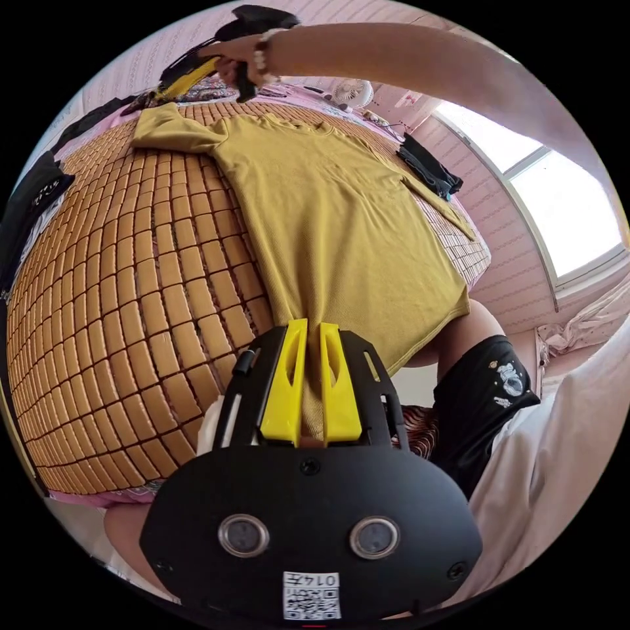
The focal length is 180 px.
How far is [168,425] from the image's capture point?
0.315ft

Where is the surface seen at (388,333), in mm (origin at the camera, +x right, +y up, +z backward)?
(79, -14, -193)

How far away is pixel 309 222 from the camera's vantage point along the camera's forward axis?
195 millimetres

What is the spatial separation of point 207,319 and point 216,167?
0.206 metres

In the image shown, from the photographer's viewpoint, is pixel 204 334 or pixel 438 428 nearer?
pixel 204 334

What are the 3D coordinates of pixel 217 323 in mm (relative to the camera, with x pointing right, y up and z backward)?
(-79, -2, -134)

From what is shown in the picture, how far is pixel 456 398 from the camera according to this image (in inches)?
8.97

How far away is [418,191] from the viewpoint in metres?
0.379

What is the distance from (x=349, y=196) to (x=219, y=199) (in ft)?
0.599

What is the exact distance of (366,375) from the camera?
83 millimetres

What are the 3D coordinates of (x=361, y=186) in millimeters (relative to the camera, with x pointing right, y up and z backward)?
(78, 232, -264)

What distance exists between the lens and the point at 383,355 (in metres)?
0.185

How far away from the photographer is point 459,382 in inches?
9.34

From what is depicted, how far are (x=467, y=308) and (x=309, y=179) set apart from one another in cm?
37.1

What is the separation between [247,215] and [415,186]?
1.525ft

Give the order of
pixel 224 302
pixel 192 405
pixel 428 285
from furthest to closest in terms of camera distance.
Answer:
pixel 428 285
pixel 224 302
pixel 192 405

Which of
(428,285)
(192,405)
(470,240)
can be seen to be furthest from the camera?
(470,240)

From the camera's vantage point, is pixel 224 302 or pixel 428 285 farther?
pixel 428 285

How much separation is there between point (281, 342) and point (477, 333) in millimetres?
363

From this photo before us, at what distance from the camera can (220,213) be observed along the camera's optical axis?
0.156 meters

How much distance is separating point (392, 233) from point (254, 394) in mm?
281

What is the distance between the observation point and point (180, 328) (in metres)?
0.120

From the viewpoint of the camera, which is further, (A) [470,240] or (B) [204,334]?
(A) [470,240]
